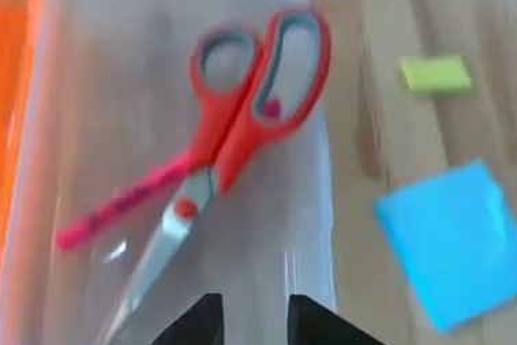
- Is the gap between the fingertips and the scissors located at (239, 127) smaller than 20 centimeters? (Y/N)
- Y
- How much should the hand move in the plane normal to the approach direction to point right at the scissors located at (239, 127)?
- left 0.3 centimeters / up 3.4 centimeters
